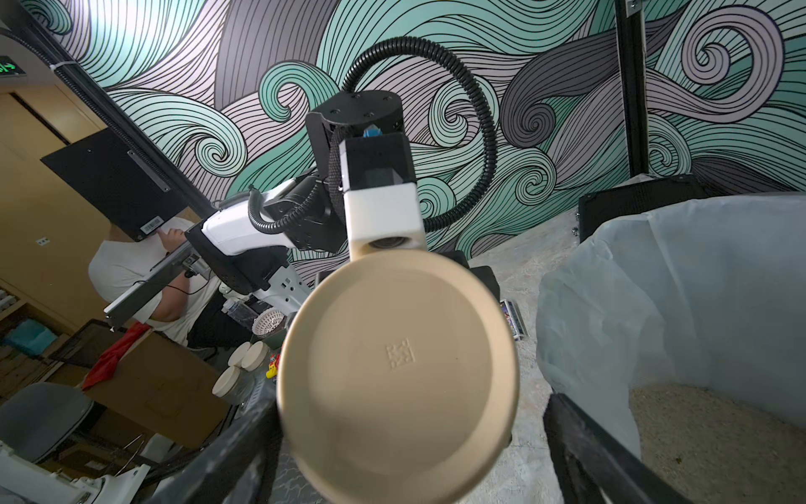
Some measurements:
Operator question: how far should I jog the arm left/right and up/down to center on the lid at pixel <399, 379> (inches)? Left by 0.2 inches, up by 0.6 inches
